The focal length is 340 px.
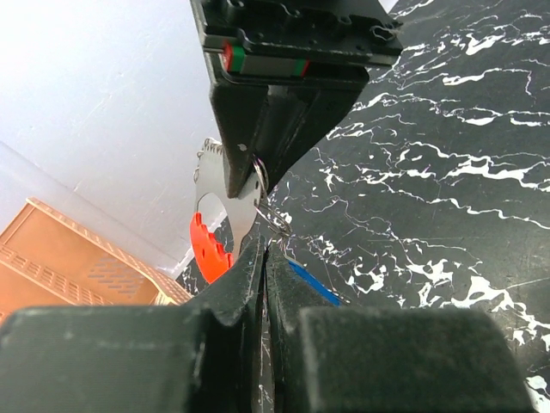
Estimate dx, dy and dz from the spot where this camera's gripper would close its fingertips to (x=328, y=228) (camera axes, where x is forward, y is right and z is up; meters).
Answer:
(0.242, 0.071, -0.004)

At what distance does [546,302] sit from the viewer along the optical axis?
19.8 cm

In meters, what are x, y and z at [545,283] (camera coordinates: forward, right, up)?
(0.203, 0.169, -0.045)

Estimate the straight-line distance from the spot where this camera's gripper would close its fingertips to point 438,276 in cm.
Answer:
17.3

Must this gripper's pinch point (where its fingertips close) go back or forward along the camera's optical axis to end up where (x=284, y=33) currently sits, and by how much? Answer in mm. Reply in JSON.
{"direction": "back", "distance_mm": 36}

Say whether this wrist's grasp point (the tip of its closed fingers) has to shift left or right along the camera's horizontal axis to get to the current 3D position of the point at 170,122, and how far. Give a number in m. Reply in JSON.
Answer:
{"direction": "left", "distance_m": 0.173}

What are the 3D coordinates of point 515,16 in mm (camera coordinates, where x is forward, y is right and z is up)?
(366, 271, 211)

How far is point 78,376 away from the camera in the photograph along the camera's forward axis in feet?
0.097

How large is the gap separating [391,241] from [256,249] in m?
0.218

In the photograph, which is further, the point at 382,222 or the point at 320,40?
the point at 382,222

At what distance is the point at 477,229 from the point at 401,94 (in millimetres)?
252

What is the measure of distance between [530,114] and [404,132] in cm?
12.8

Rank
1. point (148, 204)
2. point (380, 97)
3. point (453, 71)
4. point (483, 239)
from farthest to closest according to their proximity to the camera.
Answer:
point (148, 204) → point (380, 97) → point (453, 71) → point (483, 239)

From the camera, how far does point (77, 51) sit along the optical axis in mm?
525

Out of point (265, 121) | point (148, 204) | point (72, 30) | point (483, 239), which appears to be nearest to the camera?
point (265, 121)

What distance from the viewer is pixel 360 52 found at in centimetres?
12.3

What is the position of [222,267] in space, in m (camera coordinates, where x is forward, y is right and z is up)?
(0.194, -0.027, -0.033)

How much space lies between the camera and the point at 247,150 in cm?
15.4

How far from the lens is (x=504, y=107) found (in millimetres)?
304

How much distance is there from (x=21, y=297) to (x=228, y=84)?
0.565 metres

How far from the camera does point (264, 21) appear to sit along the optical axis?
112 mm

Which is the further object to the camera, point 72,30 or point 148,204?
point 148,204

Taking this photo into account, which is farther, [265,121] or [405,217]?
[405,217]

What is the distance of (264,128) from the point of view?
6.04 inches

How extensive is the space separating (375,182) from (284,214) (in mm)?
150

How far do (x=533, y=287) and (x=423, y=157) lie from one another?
171mm

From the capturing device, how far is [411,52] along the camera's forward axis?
1.601ft
